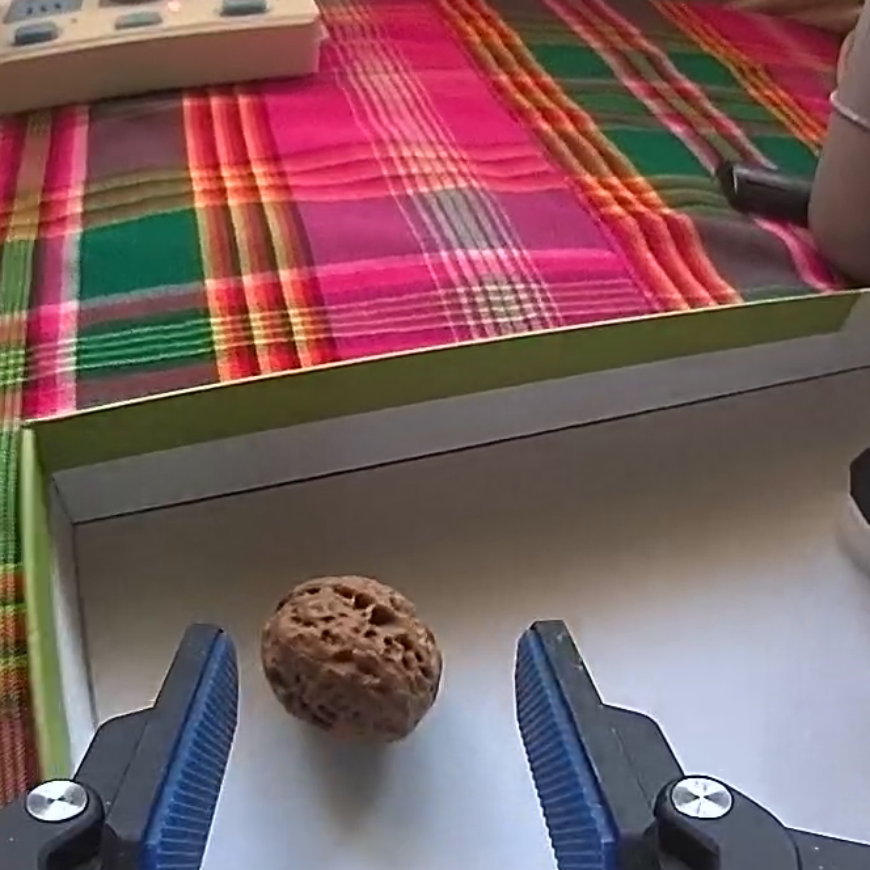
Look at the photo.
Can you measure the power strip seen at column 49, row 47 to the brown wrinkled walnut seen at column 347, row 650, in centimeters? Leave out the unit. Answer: 25.4
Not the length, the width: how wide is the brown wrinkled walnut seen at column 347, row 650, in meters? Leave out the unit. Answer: 0.030
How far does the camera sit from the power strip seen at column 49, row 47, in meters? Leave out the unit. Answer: 0.260
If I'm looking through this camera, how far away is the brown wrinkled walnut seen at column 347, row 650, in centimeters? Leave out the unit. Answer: 12.5
